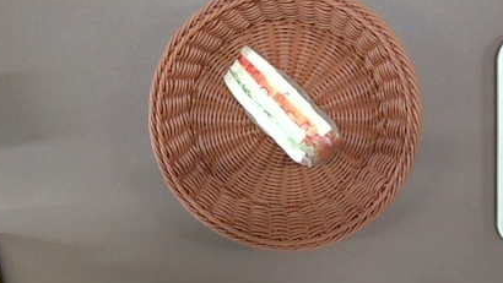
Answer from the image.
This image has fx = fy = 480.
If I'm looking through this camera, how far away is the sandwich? ~18.4 inches.
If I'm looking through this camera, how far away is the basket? ~21.4 inches.
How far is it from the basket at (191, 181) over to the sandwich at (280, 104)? ~5.9 inches.
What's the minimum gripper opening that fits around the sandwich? ~2.1 inches.
